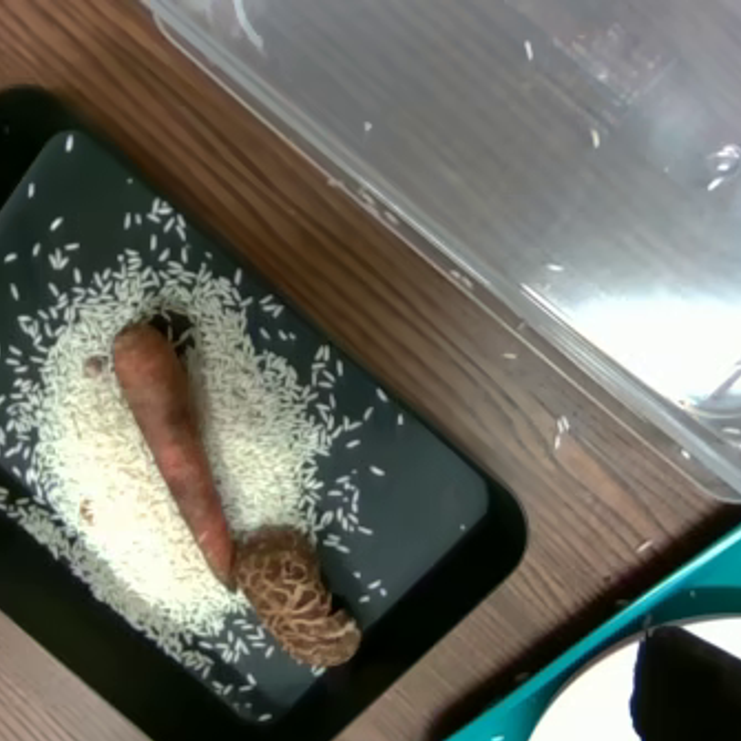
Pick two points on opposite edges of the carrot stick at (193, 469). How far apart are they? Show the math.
True size ≈ 11.0 cm
Opposite edges: (128, 327), (234, 556)
Size in the image = √((234 - 128)² + (556 - 327)²) = 252 px
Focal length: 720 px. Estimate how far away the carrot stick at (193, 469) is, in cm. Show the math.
Depth = focal length · true size / size in the image = 720 · 11.0 / 252 = 31.4 cm
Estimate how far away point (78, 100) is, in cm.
30.3
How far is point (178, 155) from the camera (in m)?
0.30
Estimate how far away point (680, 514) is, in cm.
30.0
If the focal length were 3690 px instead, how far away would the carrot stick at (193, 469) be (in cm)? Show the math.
Depth = focal length · true size / size in the image = 3690 · 11.0 / 252 = 161.1 cm
